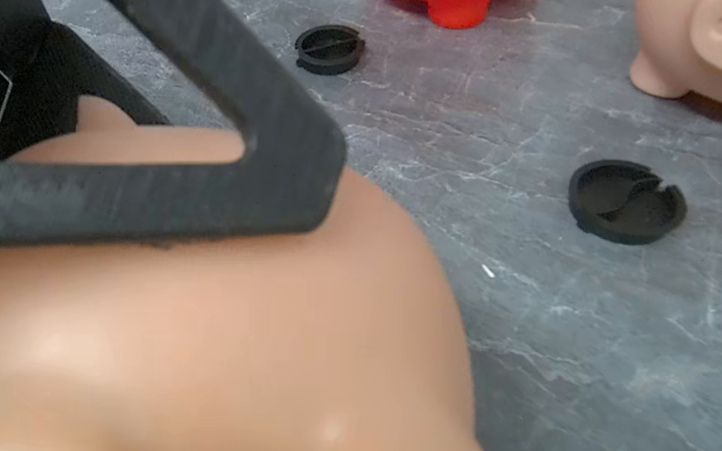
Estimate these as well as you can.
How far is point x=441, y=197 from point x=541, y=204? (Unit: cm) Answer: 3.6 cm
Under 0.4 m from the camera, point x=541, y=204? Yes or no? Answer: yes
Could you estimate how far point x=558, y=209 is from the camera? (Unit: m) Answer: 0.238 m
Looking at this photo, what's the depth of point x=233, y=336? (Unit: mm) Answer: 73 mm
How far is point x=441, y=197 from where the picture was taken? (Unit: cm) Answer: 23.7 cm
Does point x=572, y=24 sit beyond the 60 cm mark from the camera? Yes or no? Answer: no
